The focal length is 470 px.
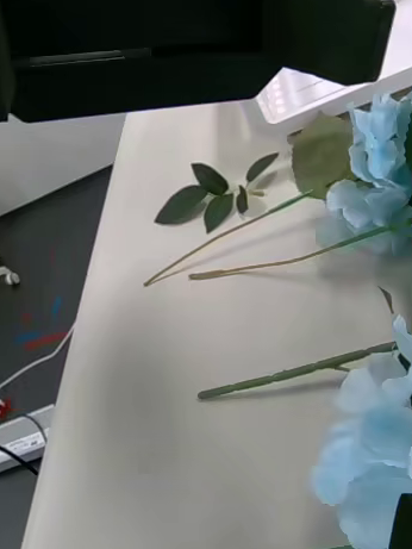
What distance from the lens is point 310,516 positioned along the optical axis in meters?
0.28

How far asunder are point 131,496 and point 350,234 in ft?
0.84

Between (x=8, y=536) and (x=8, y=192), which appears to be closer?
(x=8, y=536)

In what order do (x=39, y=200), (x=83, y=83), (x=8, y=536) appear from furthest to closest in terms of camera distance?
1. (x=39, y=200)
2. (x=8, y=536)
3. (x=83, y=83)

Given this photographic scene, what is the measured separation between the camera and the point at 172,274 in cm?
49.3

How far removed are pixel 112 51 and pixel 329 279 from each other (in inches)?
10.74

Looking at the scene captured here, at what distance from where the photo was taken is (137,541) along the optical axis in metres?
0.31

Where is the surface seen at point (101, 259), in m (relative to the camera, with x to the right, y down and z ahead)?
(-0.130, -0.019, 0.577)

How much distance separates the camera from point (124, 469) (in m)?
0.35

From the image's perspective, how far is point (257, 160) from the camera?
1.791 feet

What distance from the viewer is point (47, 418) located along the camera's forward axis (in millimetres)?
1411

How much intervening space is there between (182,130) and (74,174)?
2.14 meters

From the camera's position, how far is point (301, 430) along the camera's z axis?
0.32 metres

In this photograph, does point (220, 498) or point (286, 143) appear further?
point (286, 143)

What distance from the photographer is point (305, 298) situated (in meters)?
0.39

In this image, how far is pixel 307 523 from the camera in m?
0.28

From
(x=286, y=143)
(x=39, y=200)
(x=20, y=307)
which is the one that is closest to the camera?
(x=286, y=143)

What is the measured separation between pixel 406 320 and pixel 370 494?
0.20 m

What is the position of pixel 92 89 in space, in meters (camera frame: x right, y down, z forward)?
(-0.045, -0.073, 0.181)

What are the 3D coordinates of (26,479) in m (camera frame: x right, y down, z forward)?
(-0.533, 0.610, 1.350)

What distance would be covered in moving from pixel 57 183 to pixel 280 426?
268.1 cm

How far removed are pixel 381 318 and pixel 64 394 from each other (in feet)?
0.95

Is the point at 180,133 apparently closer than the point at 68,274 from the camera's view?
Yes
